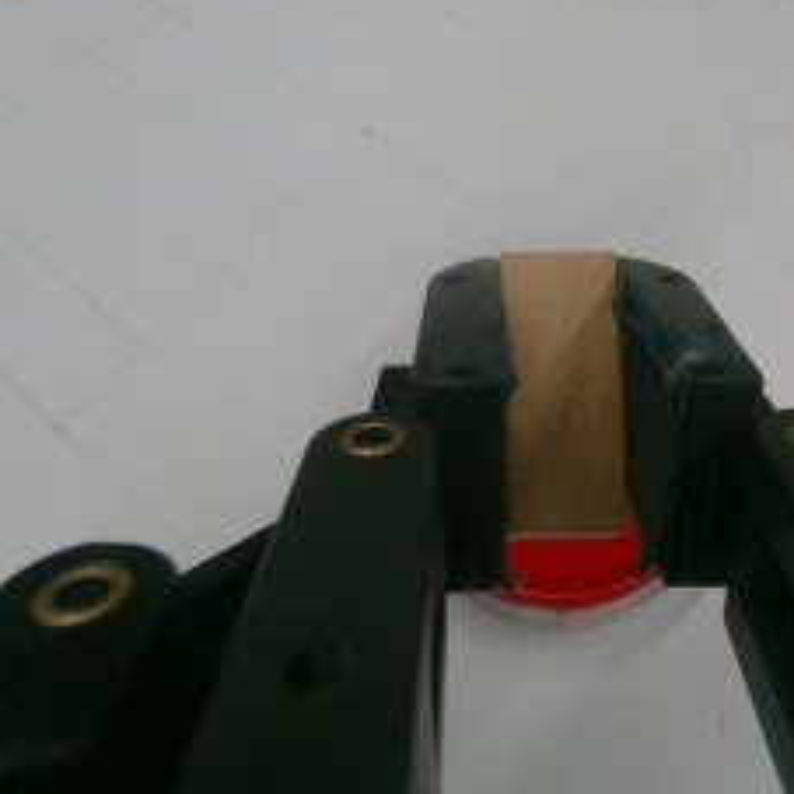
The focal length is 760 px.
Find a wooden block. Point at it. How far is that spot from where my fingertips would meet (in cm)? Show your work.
Where the fingertips would meet: pixel (548, 342), depth ≈ 10.8 cm
Wooden block: pixel (568, 452), depth ≈ 9.9 cm
Ahead = object depth - fingertip depth = 9.9 - 10.8 = -0.9 cm
Right of the fingertips ≈ 0.2 cm
Down from the fingertips ≈ 1.5 cm
Total distance = sqrt(ahead^2 + right^2 + down^2) = sqrt((-0.9)^2 + 0.2^2 + 1.5^2) = 1.8 cm
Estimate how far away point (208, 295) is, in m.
0.21
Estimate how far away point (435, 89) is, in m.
0.24
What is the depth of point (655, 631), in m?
0.17
